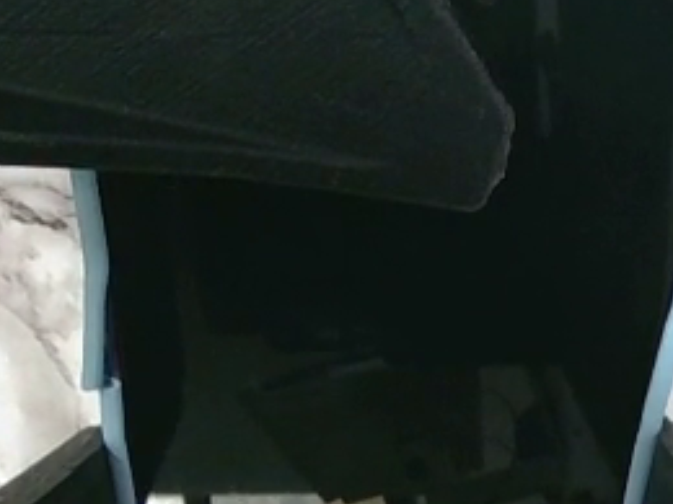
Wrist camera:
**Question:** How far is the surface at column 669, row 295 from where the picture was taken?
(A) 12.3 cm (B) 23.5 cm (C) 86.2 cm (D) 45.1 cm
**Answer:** A

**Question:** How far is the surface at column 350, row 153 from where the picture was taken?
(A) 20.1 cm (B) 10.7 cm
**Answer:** B

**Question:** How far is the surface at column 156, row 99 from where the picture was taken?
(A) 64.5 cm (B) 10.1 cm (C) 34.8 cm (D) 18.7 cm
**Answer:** B

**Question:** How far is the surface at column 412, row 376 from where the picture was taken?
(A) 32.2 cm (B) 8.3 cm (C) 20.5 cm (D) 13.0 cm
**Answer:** D

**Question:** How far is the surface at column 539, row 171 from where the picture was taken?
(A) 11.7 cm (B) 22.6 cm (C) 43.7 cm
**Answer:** A

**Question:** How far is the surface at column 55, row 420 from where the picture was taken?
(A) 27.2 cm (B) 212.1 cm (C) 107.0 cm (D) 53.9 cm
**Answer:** A

